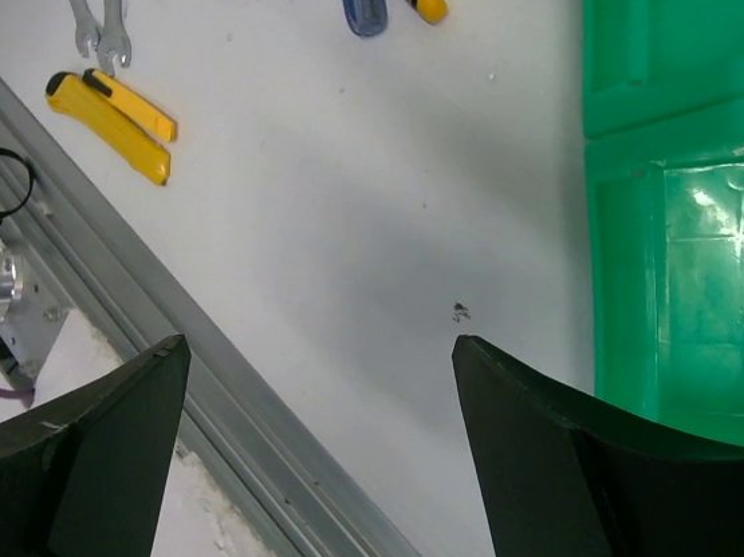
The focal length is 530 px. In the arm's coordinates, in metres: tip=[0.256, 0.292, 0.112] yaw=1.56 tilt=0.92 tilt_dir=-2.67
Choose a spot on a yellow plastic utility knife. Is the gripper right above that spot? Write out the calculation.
Yellow plastic utility knife: pixel (71, 98)
Going straight down, the gripper lands at: (455, 300)
Offset right in the picture ≈ -0.271 m
Offset up in the picture ≈ 0.131 m
Picture right, in the arm's axes = (cos(yaw), sin(yaw)) = (cos(1.56), sin(1.56)) = (0.011, 1.000)
Picture up, in the arm's axes = (-sin(yaw), cos(yaw)) = (-1.000, 0.011)
Move = offset right × picture right + offset up × picture up = -0.271 × (0.011, 1.000) + 0.131 × (-1.000, 0.011) = (-0.134, -0.270) m
New position = tip + move = (0.256, 0.292) + (-0.134, -0.270) = (0.122, 0.022) m
Distance to move = √((-0.134)² + (-0.270)²) = 0.301 m
Lined up (within 0.02 m)? 0.301 ≥ 0.02, so no
